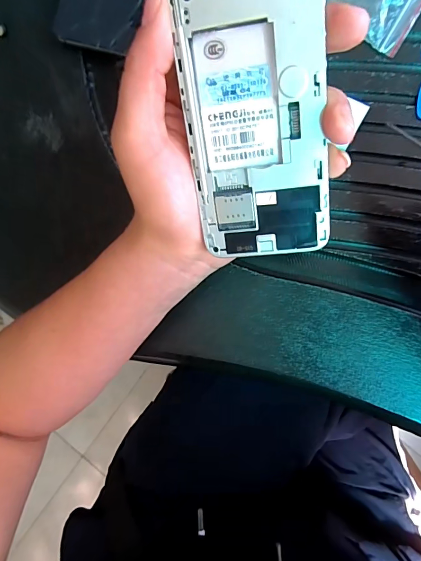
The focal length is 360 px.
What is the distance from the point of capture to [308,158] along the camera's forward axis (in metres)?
0.16

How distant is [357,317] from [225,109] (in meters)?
0.17

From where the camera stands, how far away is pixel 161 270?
0.654 feet

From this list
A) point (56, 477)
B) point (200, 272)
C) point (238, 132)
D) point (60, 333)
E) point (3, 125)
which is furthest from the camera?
point (56, 477)

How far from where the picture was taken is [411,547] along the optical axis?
322 mm

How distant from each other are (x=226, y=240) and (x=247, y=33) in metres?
0.09

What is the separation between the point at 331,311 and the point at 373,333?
0.109ft

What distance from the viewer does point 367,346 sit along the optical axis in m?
0.25

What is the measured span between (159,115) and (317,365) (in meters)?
0.19

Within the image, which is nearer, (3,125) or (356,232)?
(356,232)

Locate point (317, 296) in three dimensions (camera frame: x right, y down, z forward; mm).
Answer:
(78, 12, 255)

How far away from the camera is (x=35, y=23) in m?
0.32

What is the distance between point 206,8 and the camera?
0.488 feet

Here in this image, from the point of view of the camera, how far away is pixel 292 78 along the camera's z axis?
15.0 centimetres

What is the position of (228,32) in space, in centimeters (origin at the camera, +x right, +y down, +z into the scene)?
(0.8, -10.2, 15.3)

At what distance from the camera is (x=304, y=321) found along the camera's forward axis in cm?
25.7

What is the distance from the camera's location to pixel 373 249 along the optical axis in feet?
0.83

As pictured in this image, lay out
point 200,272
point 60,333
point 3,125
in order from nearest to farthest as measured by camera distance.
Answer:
point 200,272
point 60,333
point 3,125

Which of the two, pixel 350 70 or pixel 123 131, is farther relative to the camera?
pixel 350 70

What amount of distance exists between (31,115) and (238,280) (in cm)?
22.2

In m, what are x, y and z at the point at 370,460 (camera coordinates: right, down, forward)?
(0.164, 0.183, 0.347)

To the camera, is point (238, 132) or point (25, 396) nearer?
point (238, 132)

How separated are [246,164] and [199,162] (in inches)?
0.88
